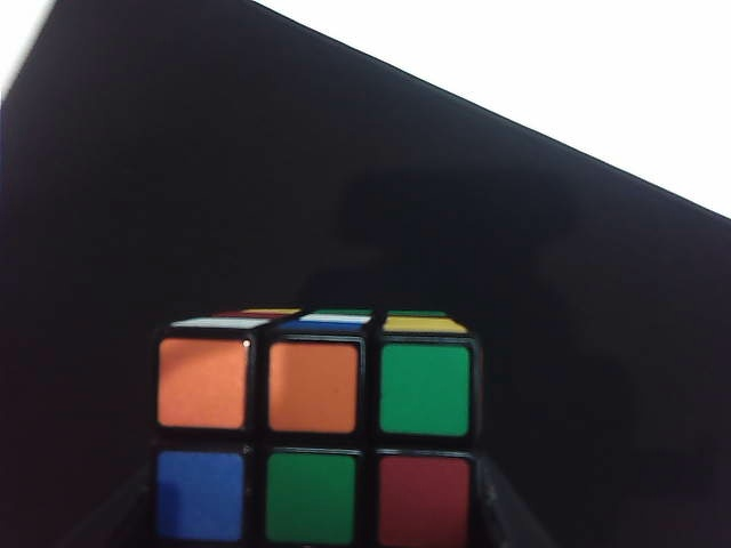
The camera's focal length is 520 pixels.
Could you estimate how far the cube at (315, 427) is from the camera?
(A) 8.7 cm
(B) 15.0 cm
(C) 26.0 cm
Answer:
(A) 8.7 cm
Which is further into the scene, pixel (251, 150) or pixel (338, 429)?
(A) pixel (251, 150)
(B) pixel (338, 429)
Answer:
(A) pixel (251, 150)
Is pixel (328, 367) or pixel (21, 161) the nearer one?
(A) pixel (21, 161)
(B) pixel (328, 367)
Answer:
(B) pixel (328, 367)
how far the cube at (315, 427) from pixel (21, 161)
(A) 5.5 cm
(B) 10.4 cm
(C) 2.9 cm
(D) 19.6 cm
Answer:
(D) 19.6 cm
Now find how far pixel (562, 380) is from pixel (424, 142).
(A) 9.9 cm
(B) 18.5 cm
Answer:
(A) 9.9 cm
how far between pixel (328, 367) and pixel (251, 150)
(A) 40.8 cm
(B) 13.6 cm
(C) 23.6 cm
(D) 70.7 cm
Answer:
(B) 13.6 cm
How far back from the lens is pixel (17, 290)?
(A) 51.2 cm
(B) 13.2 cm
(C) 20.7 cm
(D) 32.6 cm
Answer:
(C) 20.7 cm
